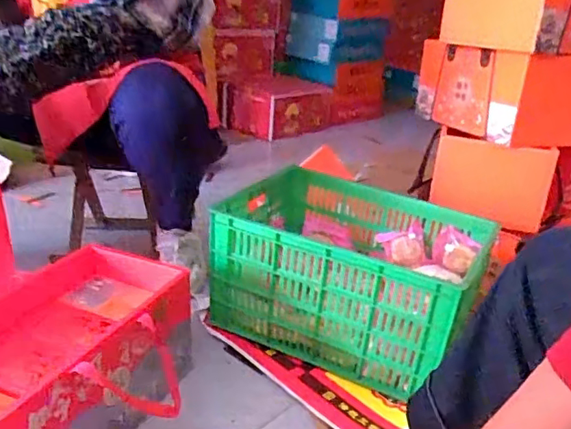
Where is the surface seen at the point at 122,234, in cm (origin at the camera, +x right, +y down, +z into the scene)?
(-45.2, 5.9, 157.9)

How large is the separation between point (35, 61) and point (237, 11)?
6.116 ft

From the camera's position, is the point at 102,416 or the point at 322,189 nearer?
the point at 102,416

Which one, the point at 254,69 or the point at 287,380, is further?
the point at 254,69

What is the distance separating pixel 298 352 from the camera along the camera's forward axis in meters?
1.040

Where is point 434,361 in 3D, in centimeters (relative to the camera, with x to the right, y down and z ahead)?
(25.3, 24.9, 89.6)

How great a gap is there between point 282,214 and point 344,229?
0.149 m

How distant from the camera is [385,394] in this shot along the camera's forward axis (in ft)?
3.151

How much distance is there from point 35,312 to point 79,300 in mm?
75

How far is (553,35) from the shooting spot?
110.5 cm

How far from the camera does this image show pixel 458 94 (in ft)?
4.372

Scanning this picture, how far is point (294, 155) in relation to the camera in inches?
117.11

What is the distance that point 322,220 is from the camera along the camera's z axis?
51.10 inches

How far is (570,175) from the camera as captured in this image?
50.96 inches

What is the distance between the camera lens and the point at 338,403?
3.093 ft

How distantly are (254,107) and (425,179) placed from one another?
53.35 inches

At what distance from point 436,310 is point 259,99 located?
193.9 centimetres

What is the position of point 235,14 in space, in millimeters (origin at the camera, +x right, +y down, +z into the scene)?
(-217, -881, 2596)

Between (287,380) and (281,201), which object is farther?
(281,201)

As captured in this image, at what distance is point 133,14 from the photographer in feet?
3.181

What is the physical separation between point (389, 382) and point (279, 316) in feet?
0.798

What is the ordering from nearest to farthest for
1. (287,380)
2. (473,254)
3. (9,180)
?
(287,380) → (473,254) → (9,180)

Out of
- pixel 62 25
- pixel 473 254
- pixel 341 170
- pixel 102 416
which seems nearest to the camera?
pixel 102 416
